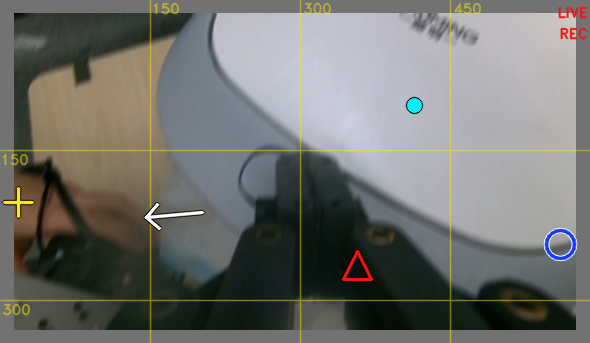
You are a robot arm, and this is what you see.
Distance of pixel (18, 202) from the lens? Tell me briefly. Looks like 9.4 in.
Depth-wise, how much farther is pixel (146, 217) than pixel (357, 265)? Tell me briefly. About 8.5 in further away.
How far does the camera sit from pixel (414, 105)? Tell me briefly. 5.0 in from the camera.
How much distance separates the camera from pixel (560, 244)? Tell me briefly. Close to 4.3 in.
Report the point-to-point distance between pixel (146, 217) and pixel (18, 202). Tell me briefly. Close to 3.6 in.
